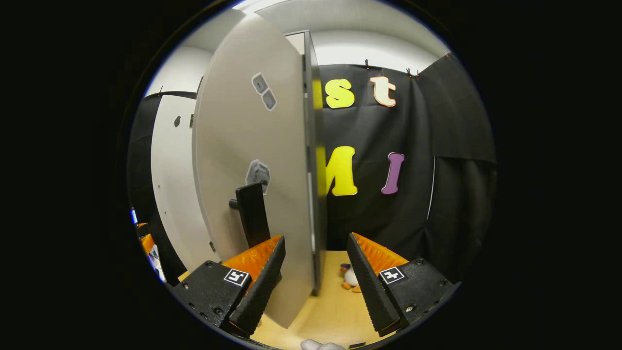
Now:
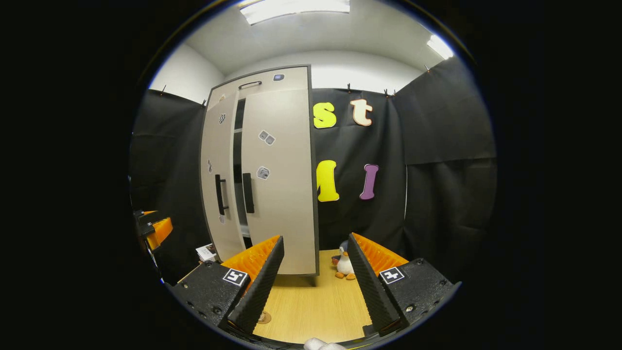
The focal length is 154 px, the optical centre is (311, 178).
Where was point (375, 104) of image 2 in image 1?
[399, 83]
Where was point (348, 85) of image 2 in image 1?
[365, 61]
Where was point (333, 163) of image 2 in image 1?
[351, 150]
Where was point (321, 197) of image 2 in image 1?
[336, 190]
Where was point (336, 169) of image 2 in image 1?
[354, 157]
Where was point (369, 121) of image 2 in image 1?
[393, 102]
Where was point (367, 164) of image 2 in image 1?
[391, 152]
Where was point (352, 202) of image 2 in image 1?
[372, 197]
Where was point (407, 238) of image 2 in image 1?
[427, 241]
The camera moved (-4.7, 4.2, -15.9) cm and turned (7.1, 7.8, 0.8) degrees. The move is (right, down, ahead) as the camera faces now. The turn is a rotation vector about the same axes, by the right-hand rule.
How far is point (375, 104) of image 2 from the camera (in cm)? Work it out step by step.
Match in image 1: (399, 83)
Lens distortion: too large to triangulate
Depth ≈ 108.2 cm
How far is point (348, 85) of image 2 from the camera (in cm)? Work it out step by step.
Match in image 1: (365, 61)
Lens distortion: too large to triangulate
Depth ≈ 107.4 cm
